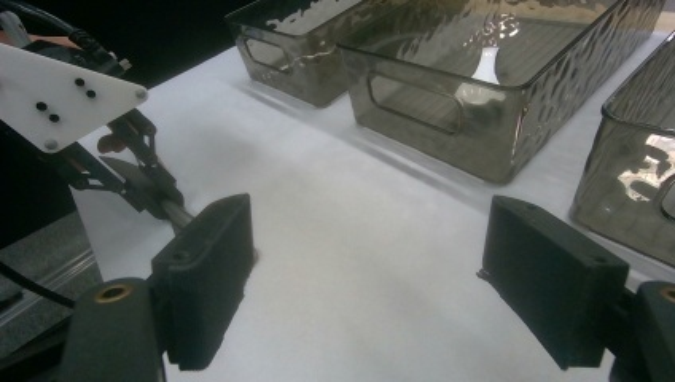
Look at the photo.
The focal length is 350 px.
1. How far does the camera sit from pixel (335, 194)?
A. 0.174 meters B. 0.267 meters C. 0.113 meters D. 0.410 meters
B
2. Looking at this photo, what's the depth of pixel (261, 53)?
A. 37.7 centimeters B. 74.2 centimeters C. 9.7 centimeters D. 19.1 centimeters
A
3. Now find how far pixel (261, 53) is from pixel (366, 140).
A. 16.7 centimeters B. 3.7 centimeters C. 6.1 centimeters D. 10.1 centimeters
A
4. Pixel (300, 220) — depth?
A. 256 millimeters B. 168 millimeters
A
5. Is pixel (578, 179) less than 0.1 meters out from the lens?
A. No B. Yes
A
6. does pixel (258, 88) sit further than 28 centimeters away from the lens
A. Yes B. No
A
